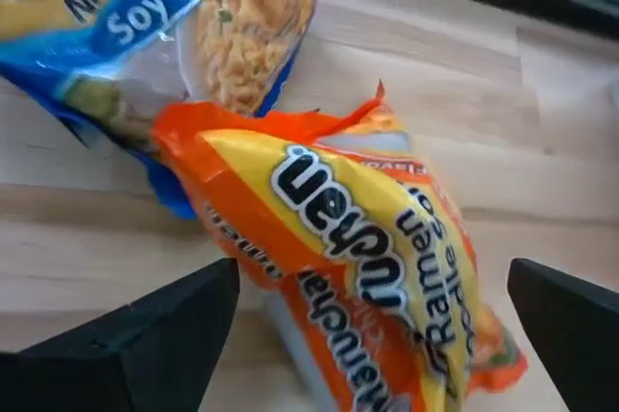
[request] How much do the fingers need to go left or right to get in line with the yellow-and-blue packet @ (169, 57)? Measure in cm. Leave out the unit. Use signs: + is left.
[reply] 6.9
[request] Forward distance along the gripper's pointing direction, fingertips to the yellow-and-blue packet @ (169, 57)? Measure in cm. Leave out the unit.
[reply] 3.8
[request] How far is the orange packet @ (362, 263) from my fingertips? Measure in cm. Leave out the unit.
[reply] 0.9
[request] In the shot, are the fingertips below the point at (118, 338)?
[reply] no
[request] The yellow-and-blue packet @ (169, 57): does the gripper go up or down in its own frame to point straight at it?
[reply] up
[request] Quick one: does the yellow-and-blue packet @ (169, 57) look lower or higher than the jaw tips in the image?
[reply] higher
